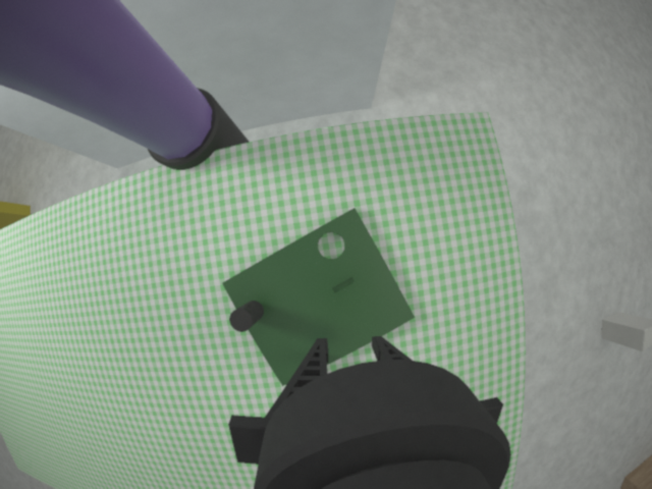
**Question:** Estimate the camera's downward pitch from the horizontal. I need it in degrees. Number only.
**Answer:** 88

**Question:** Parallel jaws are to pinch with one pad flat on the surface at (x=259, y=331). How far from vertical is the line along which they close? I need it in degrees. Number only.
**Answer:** 0

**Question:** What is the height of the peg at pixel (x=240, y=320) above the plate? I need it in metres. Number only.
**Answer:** 0.042

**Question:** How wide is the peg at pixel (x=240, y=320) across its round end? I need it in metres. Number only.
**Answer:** 0.019

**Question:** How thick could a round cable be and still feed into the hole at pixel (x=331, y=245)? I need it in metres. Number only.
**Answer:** 0.025

